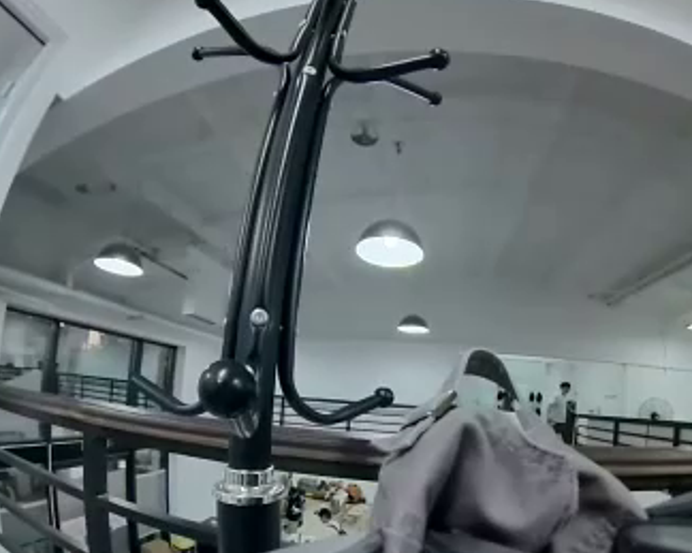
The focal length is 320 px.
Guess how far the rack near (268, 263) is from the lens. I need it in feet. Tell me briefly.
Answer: Around 0.8 ft.
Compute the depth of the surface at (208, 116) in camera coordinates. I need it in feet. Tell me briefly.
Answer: 9.1 ft from the camera.
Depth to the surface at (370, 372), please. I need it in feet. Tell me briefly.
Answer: Maybe 19.0 ft.
